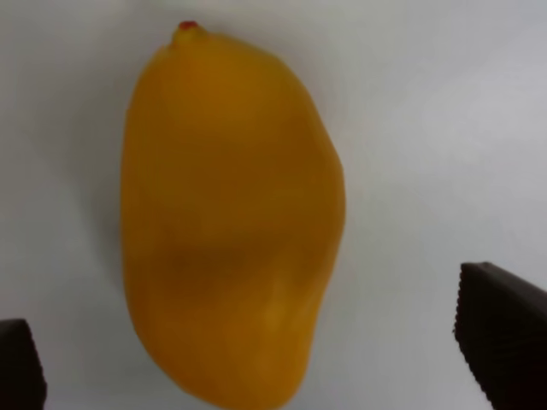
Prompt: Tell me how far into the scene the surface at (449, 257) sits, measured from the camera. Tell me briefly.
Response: Roughly 19.7cm from the viewpoint.

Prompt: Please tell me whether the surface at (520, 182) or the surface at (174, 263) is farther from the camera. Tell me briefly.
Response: It would be the surface at (520, 182).

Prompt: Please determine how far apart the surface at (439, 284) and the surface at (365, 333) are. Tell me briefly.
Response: Close to 3.5cm.

